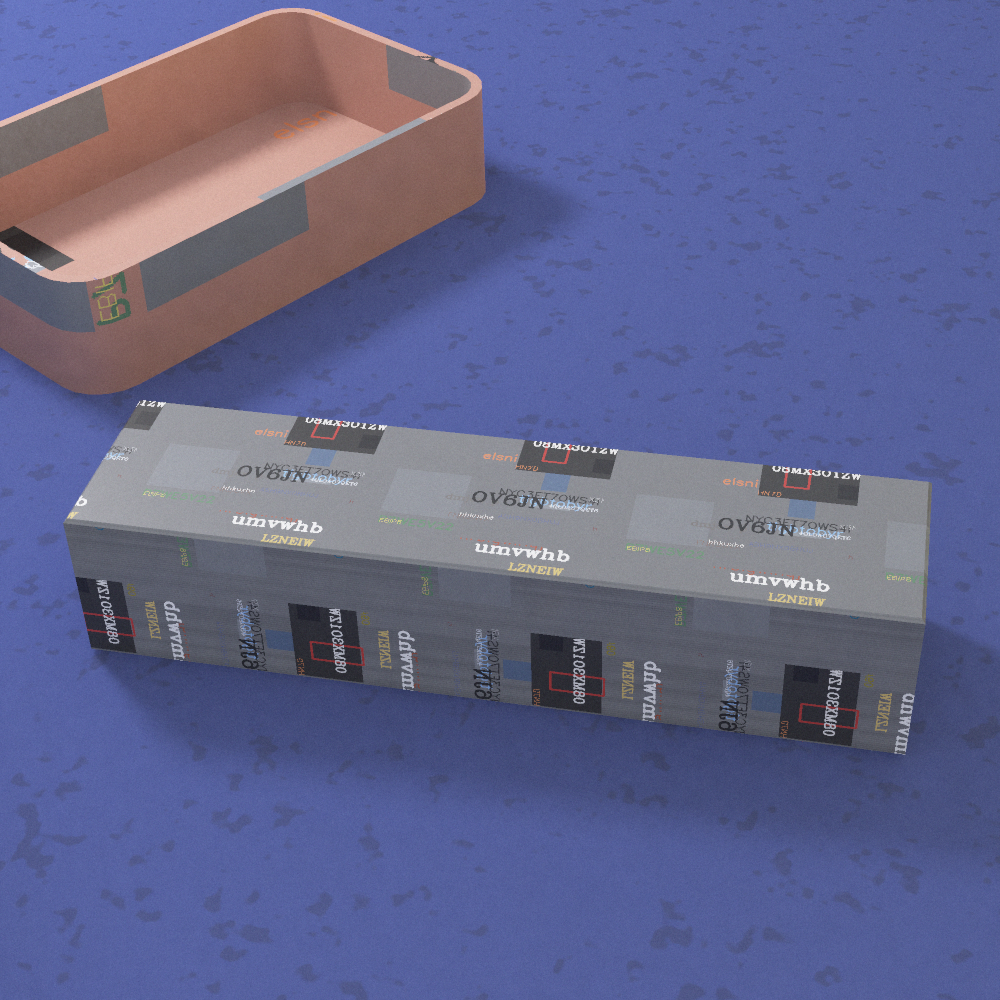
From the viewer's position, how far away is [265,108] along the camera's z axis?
0.603m

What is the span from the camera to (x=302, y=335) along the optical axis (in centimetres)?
50.3

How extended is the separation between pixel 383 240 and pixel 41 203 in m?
0.106

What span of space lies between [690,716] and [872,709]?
0.037m

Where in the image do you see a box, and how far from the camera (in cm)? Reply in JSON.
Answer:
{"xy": [511, 571], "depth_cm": 36.6}

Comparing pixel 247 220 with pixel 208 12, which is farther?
pixel 208 12

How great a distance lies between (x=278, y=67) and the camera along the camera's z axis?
1.964 feet

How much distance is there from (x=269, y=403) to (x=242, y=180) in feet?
0.383

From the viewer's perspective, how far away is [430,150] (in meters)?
0.532

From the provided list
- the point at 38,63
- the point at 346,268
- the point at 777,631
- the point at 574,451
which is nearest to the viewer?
the point at 777,631

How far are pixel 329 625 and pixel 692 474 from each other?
8.3 centimetres

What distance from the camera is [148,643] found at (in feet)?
1.311

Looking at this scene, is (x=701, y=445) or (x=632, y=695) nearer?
(x=632, y=695)

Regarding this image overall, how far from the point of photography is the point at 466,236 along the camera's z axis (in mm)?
542

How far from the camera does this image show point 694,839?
1.175 feet

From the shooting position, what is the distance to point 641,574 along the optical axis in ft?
1.193

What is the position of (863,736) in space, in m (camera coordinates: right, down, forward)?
(0.073, 0.048, 0.372)

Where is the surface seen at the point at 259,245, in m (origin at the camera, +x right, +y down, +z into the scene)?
(-0.065, -0.069, 0.498)
